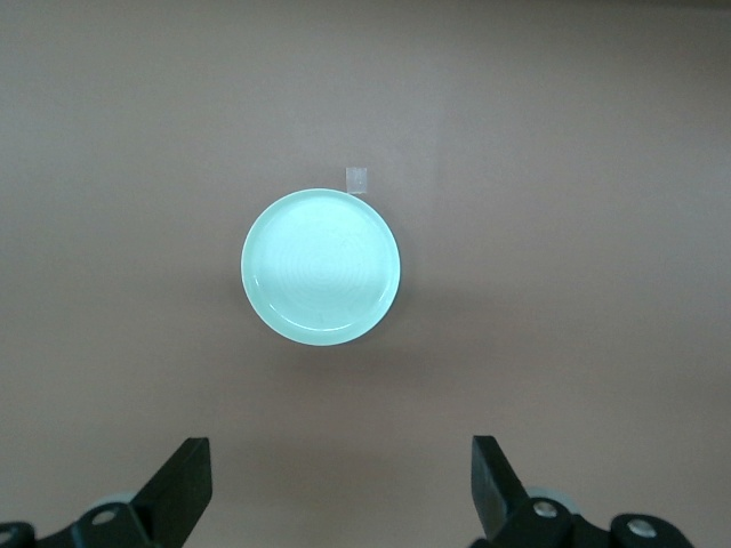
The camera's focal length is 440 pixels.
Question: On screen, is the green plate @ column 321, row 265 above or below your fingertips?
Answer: above

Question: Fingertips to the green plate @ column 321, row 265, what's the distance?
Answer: 37.9 cm

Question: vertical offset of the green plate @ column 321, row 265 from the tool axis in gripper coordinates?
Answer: up 4.6 cm

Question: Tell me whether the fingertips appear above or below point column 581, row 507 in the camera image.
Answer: above

